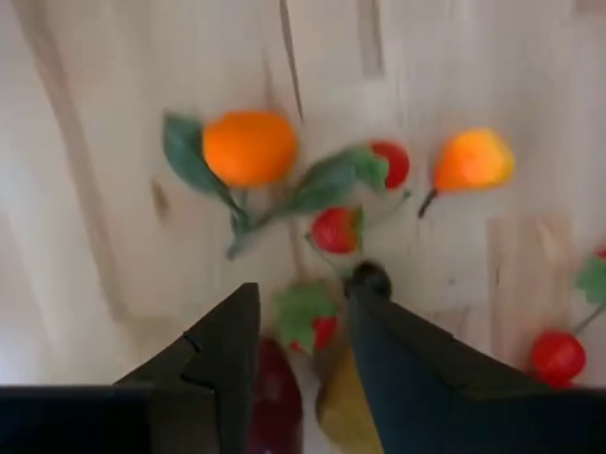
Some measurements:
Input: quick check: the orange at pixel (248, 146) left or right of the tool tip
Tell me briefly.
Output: left
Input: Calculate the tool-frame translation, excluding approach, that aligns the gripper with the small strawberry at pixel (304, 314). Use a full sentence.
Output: The gripper should go 9 mm to the right and 58 mm down.
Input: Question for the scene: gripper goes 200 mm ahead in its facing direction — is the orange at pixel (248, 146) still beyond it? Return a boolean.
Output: False
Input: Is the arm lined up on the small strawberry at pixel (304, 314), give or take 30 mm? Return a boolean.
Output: False
